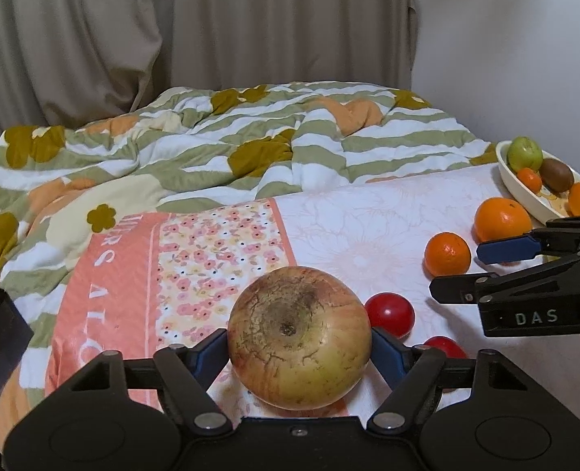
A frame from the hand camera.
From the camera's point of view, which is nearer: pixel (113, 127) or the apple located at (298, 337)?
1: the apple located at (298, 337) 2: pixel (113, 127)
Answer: 1
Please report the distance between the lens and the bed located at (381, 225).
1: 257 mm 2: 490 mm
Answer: 1
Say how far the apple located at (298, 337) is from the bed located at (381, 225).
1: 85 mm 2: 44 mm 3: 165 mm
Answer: 3
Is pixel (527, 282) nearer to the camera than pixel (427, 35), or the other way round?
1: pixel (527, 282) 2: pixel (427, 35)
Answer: 1
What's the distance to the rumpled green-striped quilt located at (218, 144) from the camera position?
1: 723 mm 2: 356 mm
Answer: 1
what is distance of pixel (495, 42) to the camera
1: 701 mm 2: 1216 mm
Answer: 1
